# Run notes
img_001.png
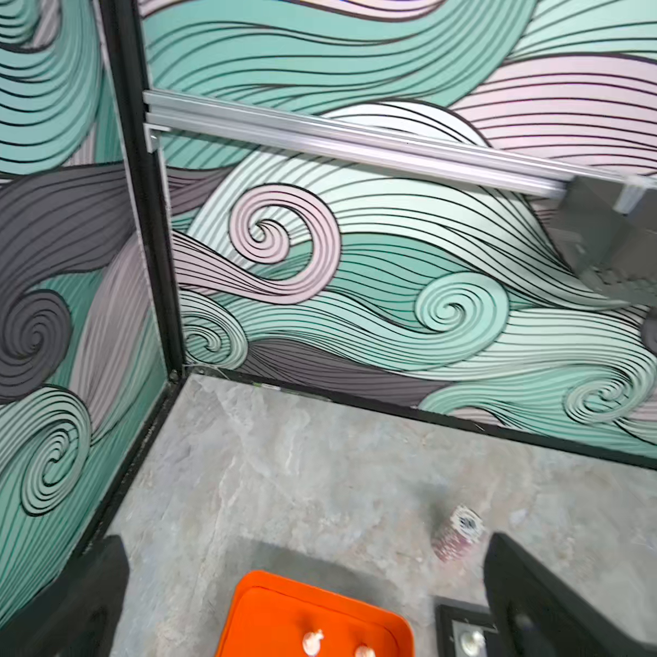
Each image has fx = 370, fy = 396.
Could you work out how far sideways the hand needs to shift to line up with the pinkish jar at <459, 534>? 18.5 cm to the right to line up with the pinkish jar at <459, 534>.
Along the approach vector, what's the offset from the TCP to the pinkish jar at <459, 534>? Close to 22.9 cm.
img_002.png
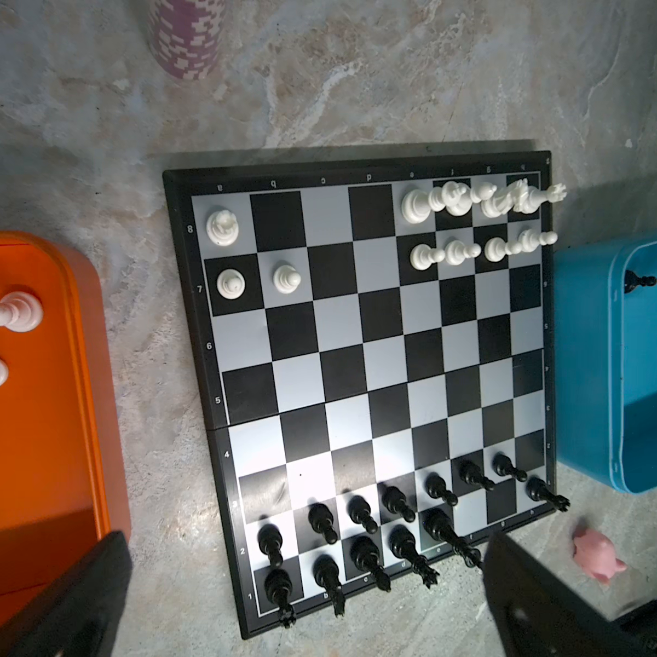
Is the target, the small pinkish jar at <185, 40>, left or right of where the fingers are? left
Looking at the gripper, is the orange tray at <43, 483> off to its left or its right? Confirmed: left.
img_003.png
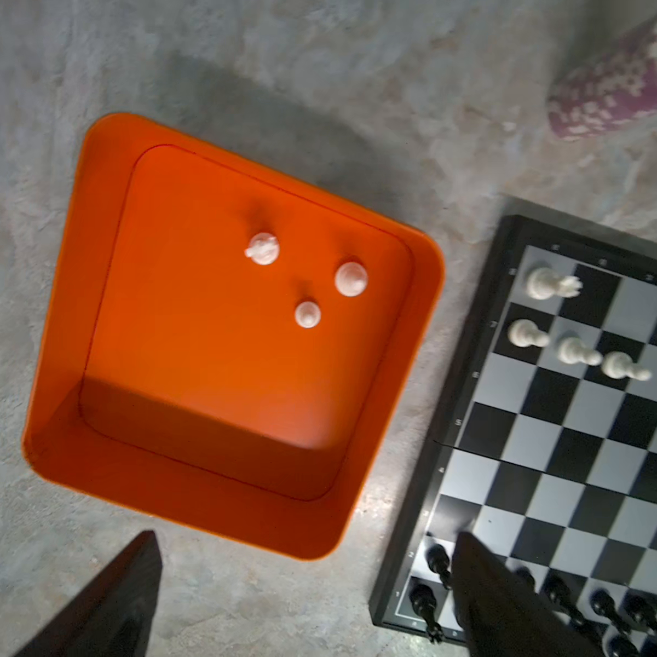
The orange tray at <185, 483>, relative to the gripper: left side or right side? From what I can see, left.
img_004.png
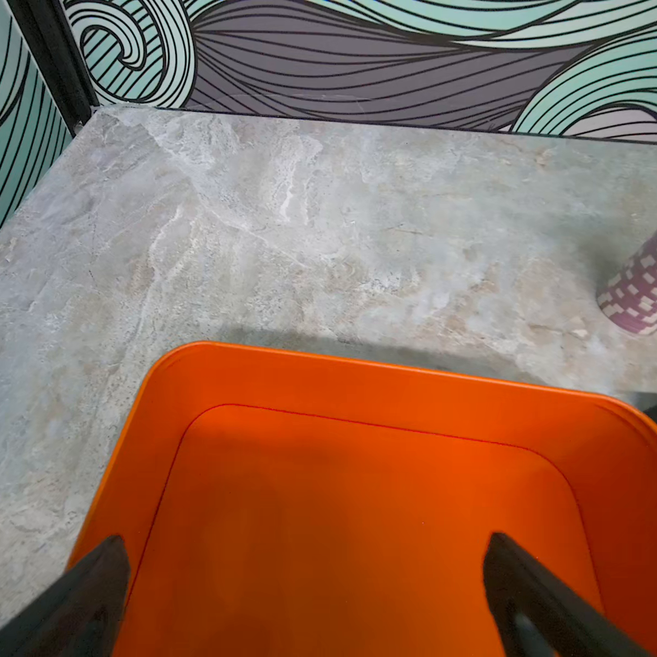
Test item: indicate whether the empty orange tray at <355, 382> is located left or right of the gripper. Easy: right.
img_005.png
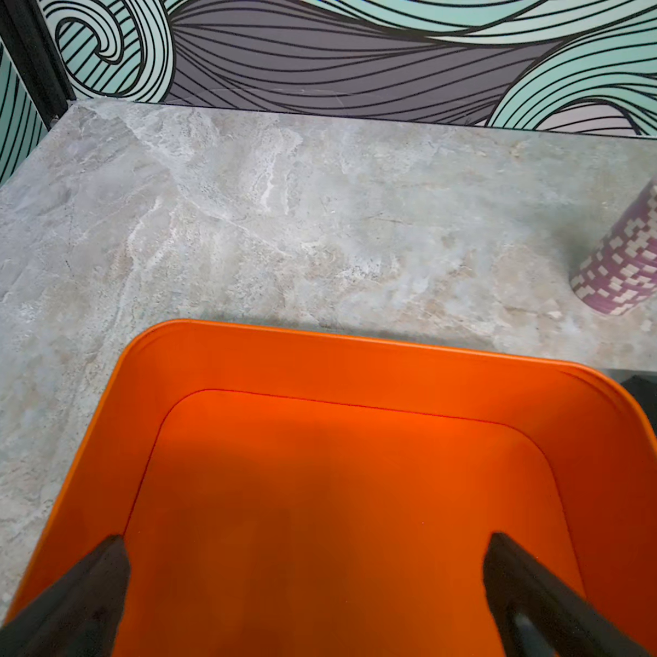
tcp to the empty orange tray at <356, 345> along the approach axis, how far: Around 6.2 cm to go.
